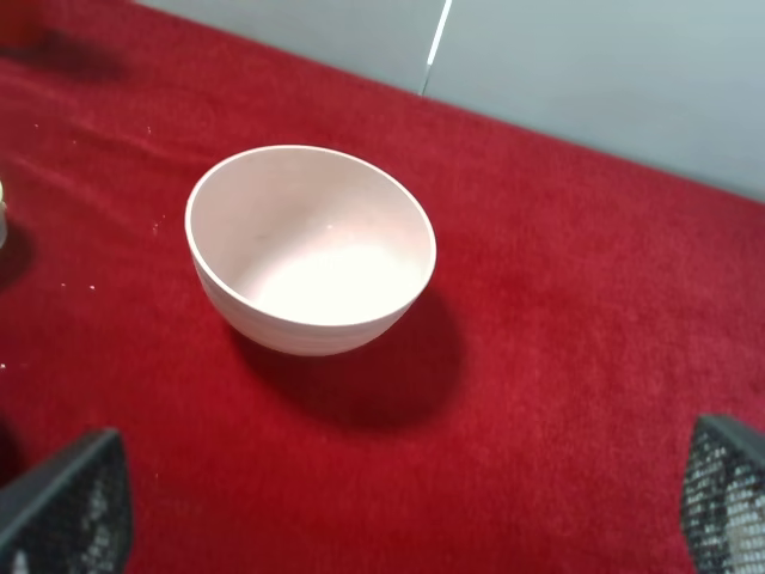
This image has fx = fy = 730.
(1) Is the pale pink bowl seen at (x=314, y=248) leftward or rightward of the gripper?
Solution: Left
